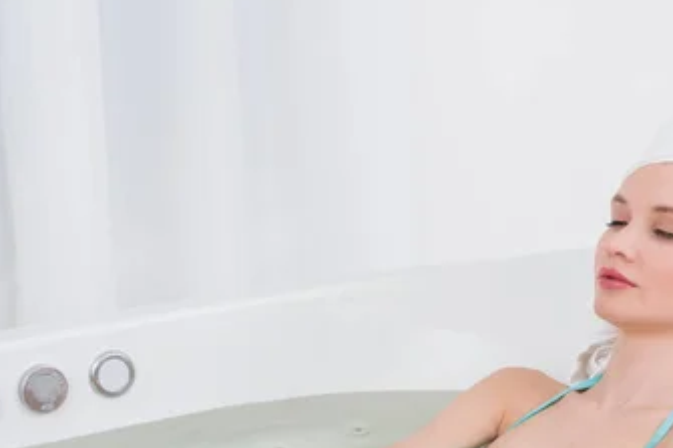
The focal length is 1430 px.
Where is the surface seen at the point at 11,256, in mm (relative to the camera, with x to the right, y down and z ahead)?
(-507, 51, 2256)

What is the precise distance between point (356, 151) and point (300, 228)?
0.56 ft

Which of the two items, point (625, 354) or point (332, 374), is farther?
point (332, 374)

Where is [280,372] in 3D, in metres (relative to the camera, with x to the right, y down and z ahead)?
(-0.07, 0.20, 1.90)

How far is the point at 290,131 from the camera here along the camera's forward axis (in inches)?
97.2

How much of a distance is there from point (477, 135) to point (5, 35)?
1005mm

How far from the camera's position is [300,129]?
2483mm

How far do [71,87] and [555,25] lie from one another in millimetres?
1103

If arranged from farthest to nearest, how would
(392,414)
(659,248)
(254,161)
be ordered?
(254,161), (392,414), (659,248)

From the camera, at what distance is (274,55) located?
244 cm

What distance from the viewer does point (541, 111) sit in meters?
2.86

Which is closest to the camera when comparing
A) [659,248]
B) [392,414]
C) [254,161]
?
[659,248]

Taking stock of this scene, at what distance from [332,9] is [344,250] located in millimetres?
425

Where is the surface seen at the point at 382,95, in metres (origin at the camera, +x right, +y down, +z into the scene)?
(0.08, -0.23, 2.57)

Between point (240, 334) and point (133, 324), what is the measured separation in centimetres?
15

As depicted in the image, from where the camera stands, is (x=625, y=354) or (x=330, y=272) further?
(x=330, y=272)

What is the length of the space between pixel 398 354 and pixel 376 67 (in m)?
0.75

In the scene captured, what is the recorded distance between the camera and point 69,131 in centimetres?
217

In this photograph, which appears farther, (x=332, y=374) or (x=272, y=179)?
(x=272, y=179)

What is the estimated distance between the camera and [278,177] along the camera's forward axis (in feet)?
8.11

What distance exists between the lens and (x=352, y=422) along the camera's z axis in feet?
6.09

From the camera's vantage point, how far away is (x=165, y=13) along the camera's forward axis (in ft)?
7.61

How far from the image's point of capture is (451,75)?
2729mm
